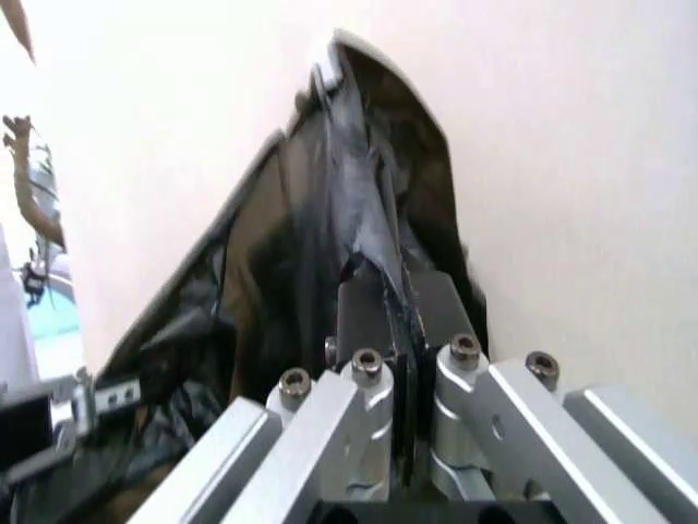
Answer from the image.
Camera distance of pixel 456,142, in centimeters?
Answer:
31.8
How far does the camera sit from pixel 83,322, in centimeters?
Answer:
62.6
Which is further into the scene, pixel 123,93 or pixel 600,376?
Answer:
pixel 123,93
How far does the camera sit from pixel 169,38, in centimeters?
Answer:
45.0
